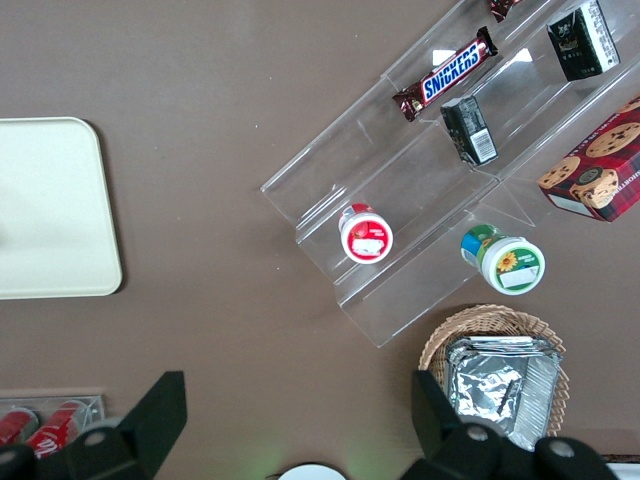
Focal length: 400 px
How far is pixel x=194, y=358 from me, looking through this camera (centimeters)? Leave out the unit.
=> 62.6
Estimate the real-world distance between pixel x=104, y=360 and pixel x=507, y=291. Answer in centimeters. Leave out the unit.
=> 59.6
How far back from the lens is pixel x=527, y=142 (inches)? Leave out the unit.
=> 21.2
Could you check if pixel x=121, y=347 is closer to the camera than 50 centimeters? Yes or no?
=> No.
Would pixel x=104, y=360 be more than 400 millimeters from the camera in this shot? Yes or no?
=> Yes.
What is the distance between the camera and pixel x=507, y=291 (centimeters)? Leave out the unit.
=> 36.2
